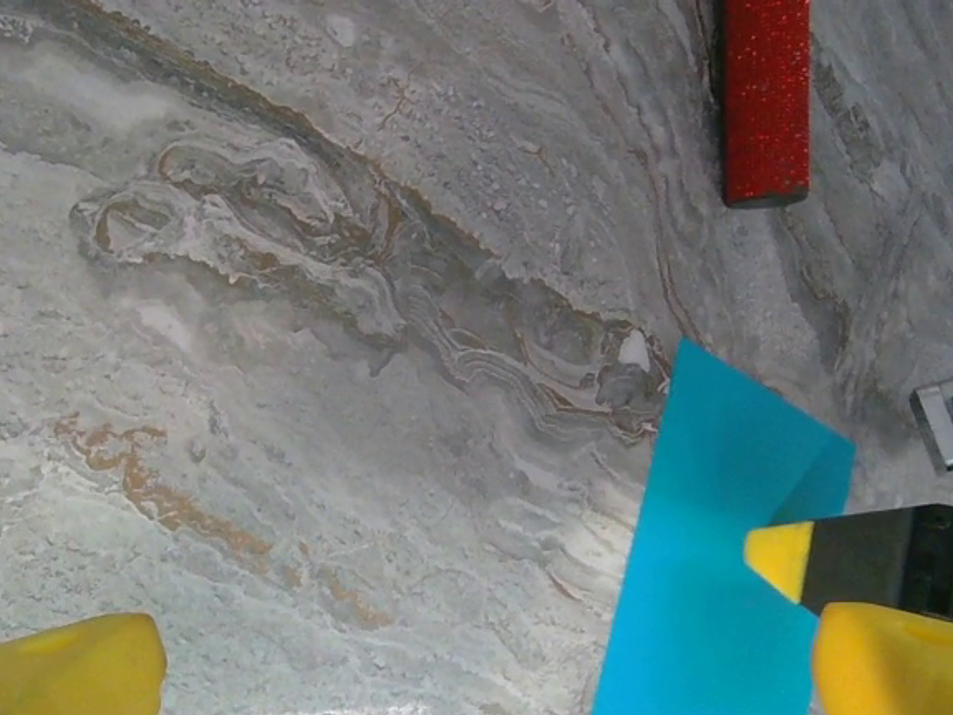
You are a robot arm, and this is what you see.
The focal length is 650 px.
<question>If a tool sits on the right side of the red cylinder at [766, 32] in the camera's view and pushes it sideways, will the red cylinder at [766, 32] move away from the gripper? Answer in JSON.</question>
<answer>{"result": "no"}</answer>
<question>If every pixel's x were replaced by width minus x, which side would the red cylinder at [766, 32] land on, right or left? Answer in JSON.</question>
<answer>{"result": "left"}</answer>
